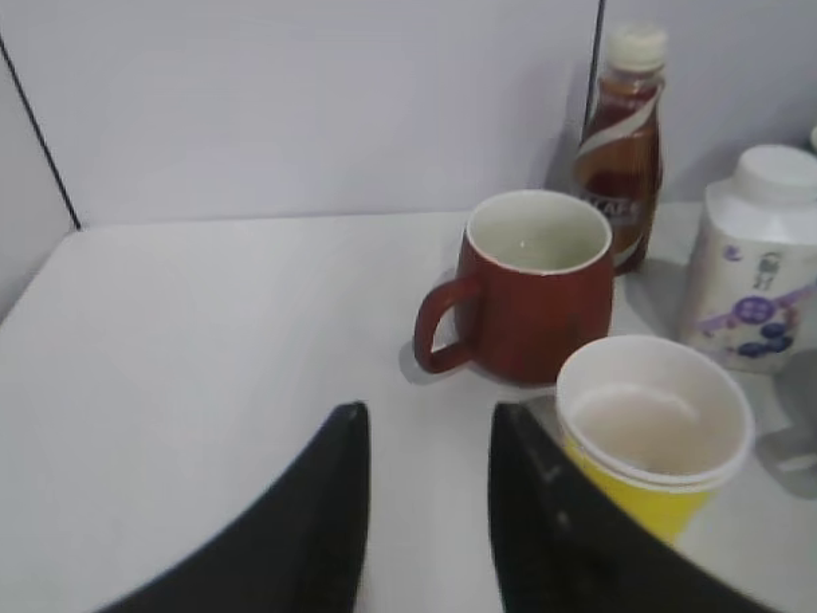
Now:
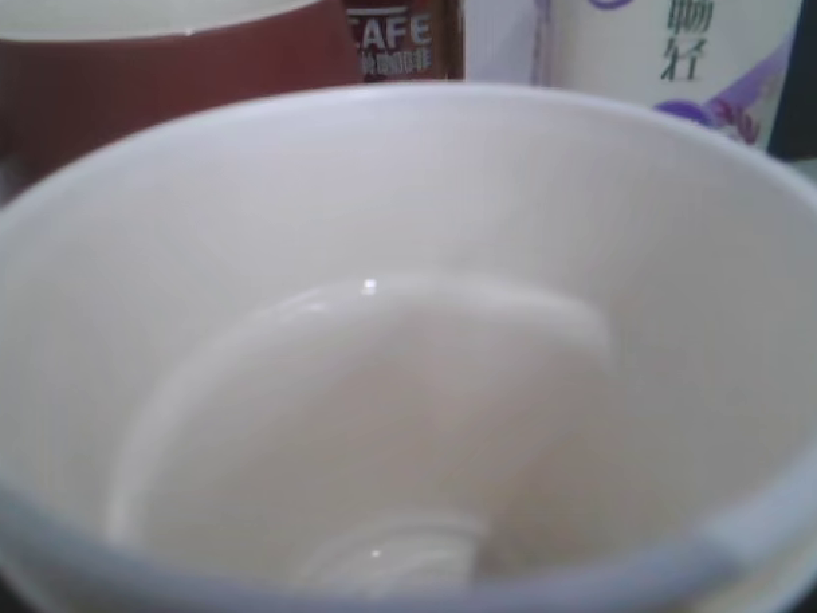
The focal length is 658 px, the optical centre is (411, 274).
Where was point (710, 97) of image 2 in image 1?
[775, 297]
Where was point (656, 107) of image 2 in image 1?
[749, 298]
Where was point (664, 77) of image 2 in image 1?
[754, 287]
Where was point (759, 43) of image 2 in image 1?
[800, 281]
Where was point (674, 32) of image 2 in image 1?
[760, 272]
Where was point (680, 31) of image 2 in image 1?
[763, 272]
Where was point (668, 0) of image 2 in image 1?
[759, 262]
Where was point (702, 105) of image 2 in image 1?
[770, 300]
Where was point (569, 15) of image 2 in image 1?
[714, 255]
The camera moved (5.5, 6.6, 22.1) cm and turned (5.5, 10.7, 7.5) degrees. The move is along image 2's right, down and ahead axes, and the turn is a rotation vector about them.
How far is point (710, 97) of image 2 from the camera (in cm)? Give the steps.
Same point in image 1: (775, 297)
Lens distortion: small
Without the rotation = (775, 297) rotated by (-5.5, -10.7, -7.5) degrees = (633, 320)
Disparity in y = 320 - 97 = 223 px
Pixels from centre = 320 - 274 = 46 px
Depth = (focal length · move down - pixels from centre · move ahead) / disparity = (658 · 6.6 - 46 · 22.1) / 223 = (4342.8 - 1016.6) / 223 = 3326.2 / 223 = 14.9 cm
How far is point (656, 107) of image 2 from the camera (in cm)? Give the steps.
Same point in image 1: (749, 298)
Lens distortion: small
Without the rotation = (749, 298) rotated by (-5.5, -10.7, -7.5) degrees = (611, 324)
Disparity in y = 324 - 107 = 217 px
Pixels from centre = 324 - 274 = 50 px
Depth = (focal length · move down - pixels from centre · move ahead) / disparity = (658 · 6.6 - 50 · 22.1) / 217 = (4342.8 - 1105) / 217 = 3237.8 / 217 = 14.9 cm
